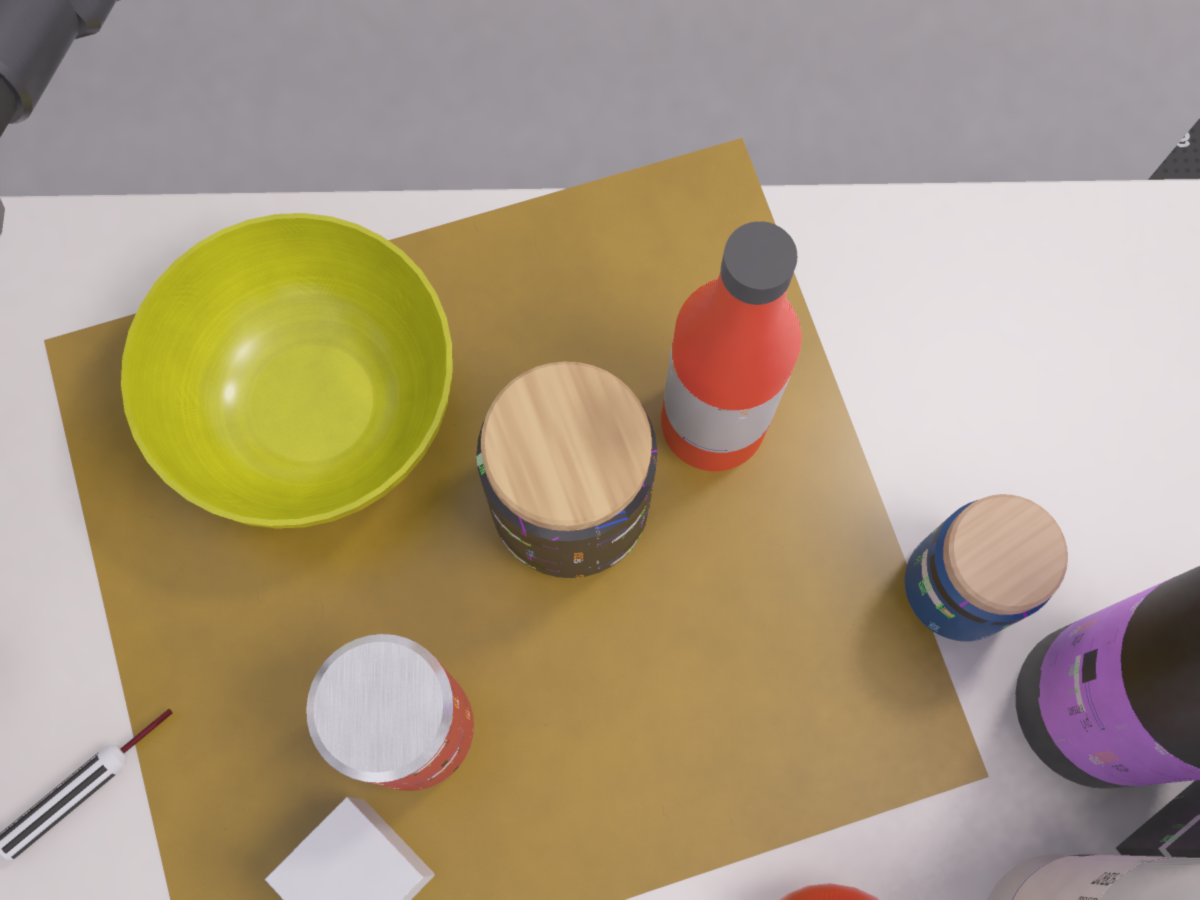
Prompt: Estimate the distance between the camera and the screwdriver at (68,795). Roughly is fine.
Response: 71 cm.

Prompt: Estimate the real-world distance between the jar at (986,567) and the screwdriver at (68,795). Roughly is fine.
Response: About 48 cm.

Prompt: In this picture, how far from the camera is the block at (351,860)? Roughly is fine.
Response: It's roughly 67 cm from the lens.

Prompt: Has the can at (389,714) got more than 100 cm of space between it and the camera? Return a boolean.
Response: false

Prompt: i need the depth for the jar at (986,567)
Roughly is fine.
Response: The depth is 67 cm.

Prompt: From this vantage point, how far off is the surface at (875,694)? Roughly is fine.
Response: Roughly 74 cm.

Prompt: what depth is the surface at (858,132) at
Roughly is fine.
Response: That's 138 cm.

